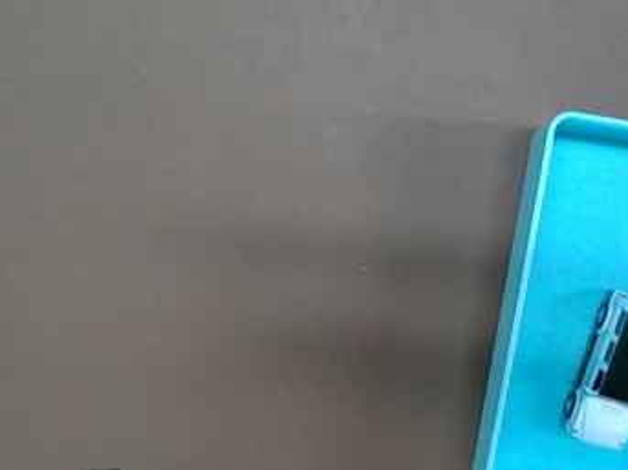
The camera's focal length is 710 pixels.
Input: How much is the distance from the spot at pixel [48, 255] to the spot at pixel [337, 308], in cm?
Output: around 24.2 cm
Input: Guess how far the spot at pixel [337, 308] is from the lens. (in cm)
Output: around 58.5 cm
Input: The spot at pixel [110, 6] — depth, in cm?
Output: around 57.0 cm
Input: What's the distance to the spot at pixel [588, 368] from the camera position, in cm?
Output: around 55.3 cm
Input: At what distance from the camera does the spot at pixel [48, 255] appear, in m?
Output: around 0.606 m
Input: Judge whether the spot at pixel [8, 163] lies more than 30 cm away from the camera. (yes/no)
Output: yes
